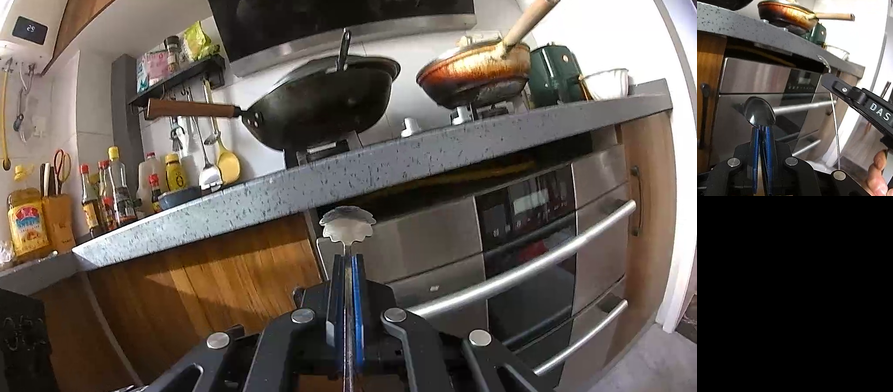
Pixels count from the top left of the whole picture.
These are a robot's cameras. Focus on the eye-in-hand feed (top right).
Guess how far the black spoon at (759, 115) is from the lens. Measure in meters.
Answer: Estimated at 0.132 meters.
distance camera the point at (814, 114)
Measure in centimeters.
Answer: The point at (814, 114) sits about 68.6 centimeters away.
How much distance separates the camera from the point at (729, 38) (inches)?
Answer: That's 10.8 inches.
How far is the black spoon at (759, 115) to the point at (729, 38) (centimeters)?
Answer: I'd say 21.8 centimeters.
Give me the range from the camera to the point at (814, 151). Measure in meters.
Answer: The depth is 0.934 meters.
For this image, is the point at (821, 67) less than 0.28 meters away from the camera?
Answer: No
